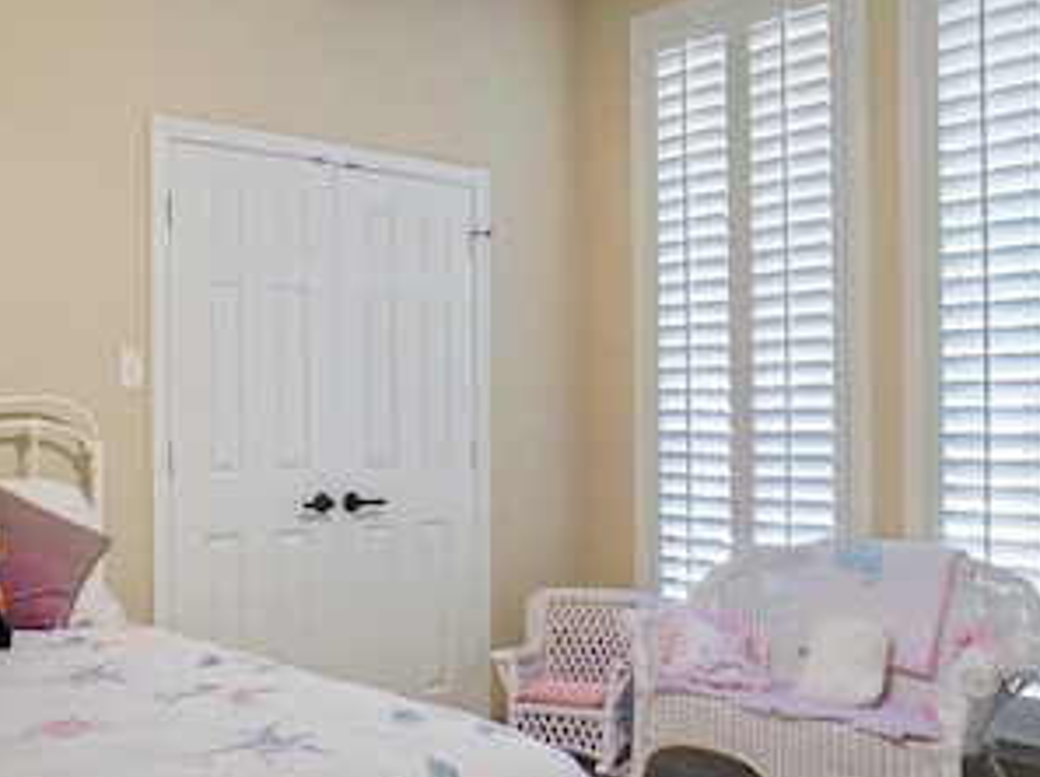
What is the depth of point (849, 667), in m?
3.354
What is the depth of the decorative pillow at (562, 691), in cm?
390.3
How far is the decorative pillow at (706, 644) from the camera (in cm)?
363.9
